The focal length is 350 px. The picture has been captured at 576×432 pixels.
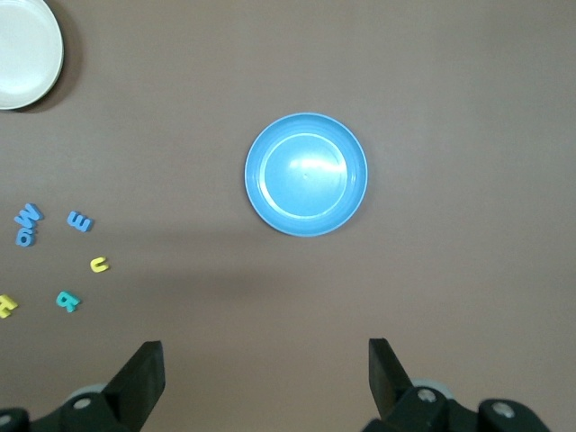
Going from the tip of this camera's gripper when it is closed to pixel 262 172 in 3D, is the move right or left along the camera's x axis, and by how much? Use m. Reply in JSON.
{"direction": "left", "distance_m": 0.035}

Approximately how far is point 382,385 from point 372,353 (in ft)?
0.056

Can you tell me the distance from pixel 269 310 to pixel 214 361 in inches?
5.38

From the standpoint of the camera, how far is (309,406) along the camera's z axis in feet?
2.040

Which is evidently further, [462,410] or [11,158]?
[11,158]

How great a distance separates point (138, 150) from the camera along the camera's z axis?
1.914 feet

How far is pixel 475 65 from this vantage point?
22.33 inches

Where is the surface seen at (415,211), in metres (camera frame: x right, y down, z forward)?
(0.212, -0.009, 0.589)

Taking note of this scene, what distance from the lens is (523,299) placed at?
0.601 meters

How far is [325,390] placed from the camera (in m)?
0.619

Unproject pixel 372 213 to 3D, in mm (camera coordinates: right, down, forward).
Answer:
(139, -6, 590)

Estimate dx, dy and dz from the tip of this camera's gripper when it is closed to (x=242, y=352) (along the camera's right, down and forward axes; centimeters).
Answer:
(-7.3, 17.9, 45.0)

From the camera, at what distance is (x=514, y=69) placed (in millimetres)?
567

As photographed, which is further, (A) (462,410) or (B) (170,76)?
(B) (170,76)

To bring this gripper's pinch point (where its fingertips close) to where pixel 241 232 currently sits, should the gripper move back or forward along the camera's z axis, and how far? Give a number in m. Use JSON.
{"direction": "forward", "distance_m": 0.430}

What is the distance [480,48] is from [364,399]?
24.87 inches

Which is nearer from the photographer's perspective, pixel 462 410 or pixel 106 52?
pixel 462 410

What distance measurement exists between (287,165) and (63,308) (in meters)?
0.468

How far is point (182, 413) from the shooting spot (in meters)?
0.626

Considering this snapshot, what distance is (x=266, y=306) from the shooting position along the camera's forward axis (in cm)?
60.6

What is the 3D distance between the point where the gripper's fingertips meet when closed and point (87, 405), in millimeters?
79

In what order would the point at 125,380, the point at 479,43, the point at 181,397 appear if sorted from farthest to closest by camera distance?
the point at 181,397 > the point at 479,43 > the point at 125,380

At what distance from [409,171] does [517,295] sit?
29.0 cm

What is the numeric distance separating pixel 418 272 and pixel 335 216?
17.6 cm

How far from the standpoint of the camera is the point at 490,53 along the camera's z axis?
565 mm

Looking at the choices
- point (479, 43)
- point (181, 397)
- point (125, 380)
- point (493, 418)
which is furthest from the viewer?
point (181, 397)

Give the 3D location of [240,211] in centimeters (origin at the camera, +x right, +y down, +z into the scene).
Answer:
(-8.3, -1.1, 59.1)
